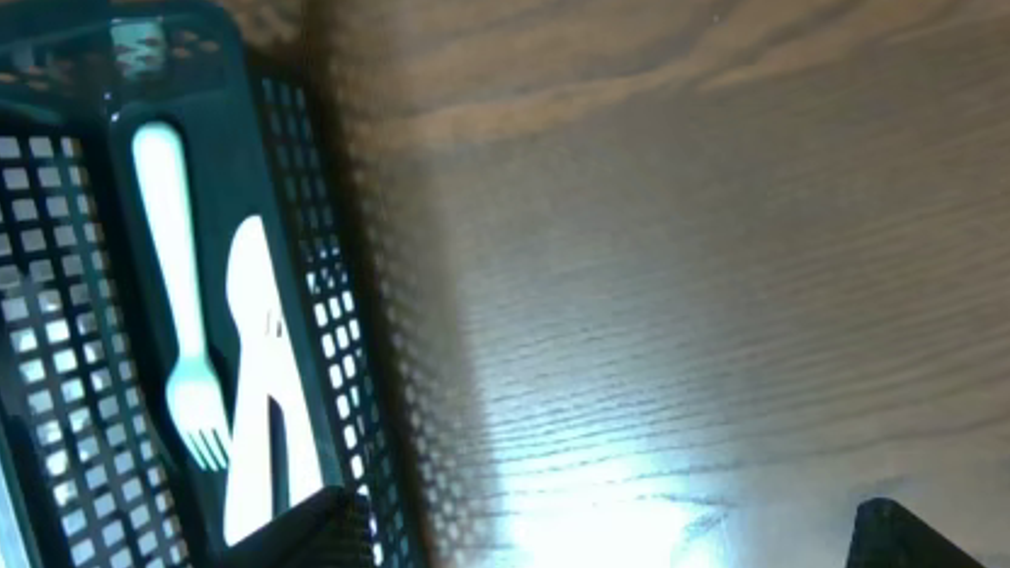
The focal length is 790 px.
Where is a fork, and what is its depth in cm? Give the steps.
Location: (193, 394)
Endpoints: (151, 125), (205, 468)
Apparent span = sqrt((205 - 151)**2 + (468 - 125)**2) = 347 px
Actual span ~ 15.5 cm
Depth = focal length * actual span / apparent span = 790 * 15.5 / 347 = 35.3 cm
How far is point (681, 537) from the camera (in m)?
0.35
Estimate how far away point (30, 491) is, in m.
0.29
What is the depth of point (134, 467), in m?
0.34
